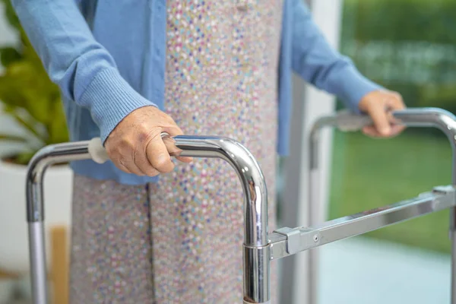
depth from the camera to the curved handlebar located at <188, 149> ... 1073 mm.
